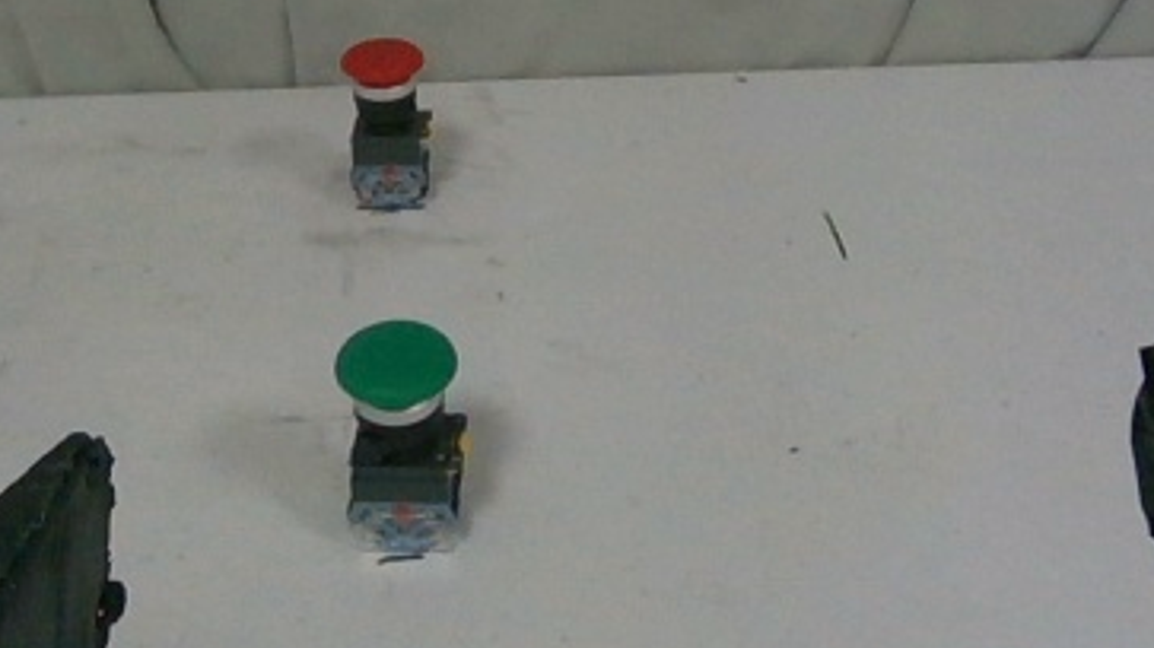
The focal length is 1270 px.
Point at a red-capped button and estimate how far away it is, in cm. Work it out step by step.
Position in the image: (379, 61)
Endpoints: (341, 63), (421, 63)
Size in pixels = 421 - 341 = 80 px
Real size ≈ 3.6 cm
Depth = focal length × real size / size in pixels = 1270 × 3.6 / 80 = 57.1 cm
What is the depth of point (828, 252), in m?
0.576
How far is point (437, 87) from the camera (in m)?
0.721
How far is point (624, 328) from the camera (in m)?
0.533
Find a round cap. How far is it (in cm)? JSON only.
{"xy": [398, 363], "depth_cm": 39.9}
